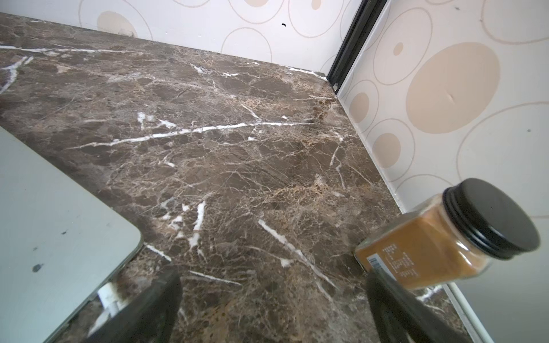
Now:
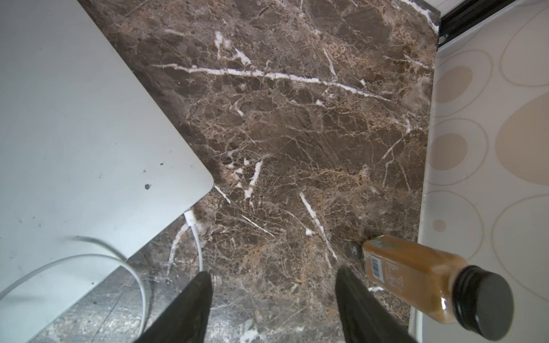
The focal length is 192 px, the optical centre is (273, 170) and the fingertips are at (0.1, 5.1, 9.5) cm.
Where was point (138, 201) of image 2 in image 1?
[22, 292]
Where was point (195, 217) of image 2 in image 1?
[120, 296]
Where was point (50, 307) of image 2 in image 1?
out of view
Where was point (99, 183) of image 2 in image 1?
out of view
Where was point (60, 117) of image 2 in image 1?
out of view
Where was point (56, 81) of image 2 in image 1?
out of view
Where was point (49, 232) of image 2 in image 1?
out of view
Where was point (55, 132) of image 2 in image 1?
out of view
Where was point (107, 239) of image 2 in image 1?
out of view
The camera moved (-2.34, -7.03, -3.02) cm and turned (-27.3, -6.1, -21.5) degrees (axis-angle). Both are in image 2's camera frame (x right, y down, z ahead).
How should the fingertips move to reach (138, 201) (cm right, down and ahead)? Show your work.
Same point in image 1: (22, 292)
Lens distortion: small
Corrected for the turn = (22, 292) rotated by (27.3, 6.1, 21.5) degrees = (75, 106)
Parallax in y = 106 − 201 = -95 px
Pixels from centre = 106 − 170 = -64 px
Depth = (focal length × move down − pixels from centre × move ahead) ÷ parallax = (192 × (-7.03) − (-64) × (-3.02)) ÷ (-95) = (-1349.76 − 193.28) ÷ (-95) = -1543.04 ÷ (-95) = 16.2 cm
Right of the camera = (x − centre x) × depth ÷ focal length = (138 − 273) × 16.2 ÷ 192 = -11.4 cm
Down from the camera = (y − centre y) × depth ÷ focal length = (201 − 170) × 16.2 ÷ 192 = 2.6 cm
From the fingertips = (right, down, depth) − fingertips = (-11.4, 2.6, 16.2) − (0.1, 5.1, 9.5) = (-11.5, -2.5, 6.7) cm
If I closed now, would that point be between the fingertips? no
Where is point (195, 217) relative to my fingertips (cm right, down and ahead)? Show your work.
Same point in image 1: (120, 296)
Lens distortion: small
Corrected for the turn = (120, 296) rotated by (27.3, 6.1, 21.5) degrees = (150, 140)
Parallax in y = 140 − 217 = -77 px
Pixels from centre = 140 − 170 = -30 px
Depth = (focal length × move down − pixels from centre × move ahead) ÷ parallax = (192 × (-7.03) − (-30) × (-3.02)) ÷ (-77) = (-1349.76 − 90.6) ÷ (-77) = -1440.36 ÷ (-77) = 18.7 cm
Right of the camera ≈ -7.6 cm
Down from the camera ≈ 4.3 cm
From the fingertips = (right, down, depth) − fingertips = (-7.6, 4.3, 18.7) − (0.1, 5.1, 9.5) = (-7.7, -0.8, 9.2) cm
If I closed now, would that point be between the fingertips? no
